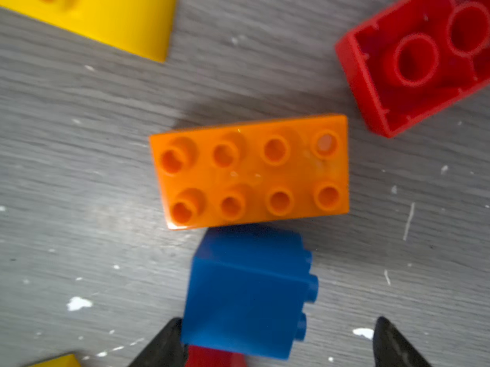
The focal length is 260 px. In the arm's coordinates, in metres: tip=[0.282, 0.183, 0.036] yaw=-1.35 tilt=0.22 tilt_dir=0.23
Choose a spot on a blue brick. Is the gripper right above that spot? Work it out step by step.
Blue brick: at (254, 283)
Where the gripper would land: (285, 330)
Offset right in the image ≈ -0.010 m
Offset up in the image ≈ 0.025 m
Image right, in the arm's axes = (cos(yaw), sin(yaw)) = (cos(-1.35), sin(-1.35)) = (0.219, -0.976)
Image up, in the arm's axes = (-sin(yaw), cos(yaw)) = (0.976, 0.219)
Move = offset right * image right + offset up * image up = -0.010 * (0.219, -0.976) + 0.025 * (0.976, 0.219) = (0.022, 0.015) m
Target = tip + move = (0.282, 0.183) + (0.022, 0.015) = (0.304, 0.198) m
Length of the move = sqrt(0.022^2 + 0.015^2) = 0.027 m
Lined up (within 0.02 m)? 0.027 >= 0.02, so no
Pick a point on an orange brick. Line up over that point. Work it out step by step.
Orange brick: at (262, 170)
Where the gripper would land: (285, 330)
Offset right in the image ≈ -0.008 m
Offset up in the image ≈ 0.055 m
Image right, in the arm's axes = (cos(yaw), sin(yaw)) = (cos(-1.35), sin(-1.35)) = (0.219, -0.976)
Image up, in the arm's axes = (-sin(yaw), cos(yaw)) = (0.976, 0.219)
Move = offset right * image right + offset up * image up = -0.008 * (0.219, -0.976) + 0.055 * (0.976, 0.219) = (0.052, 0.020) m
Target = tip + move = (0.282, 0.183) + (0.052, 0.020) = (0.334, 0.203) m
Length of the move = sqrt(0.052^2 + 0.020^2) = 0.056 m
Lined up to begin with (within 0.02 m)? 0.056 >= 0.02, so no
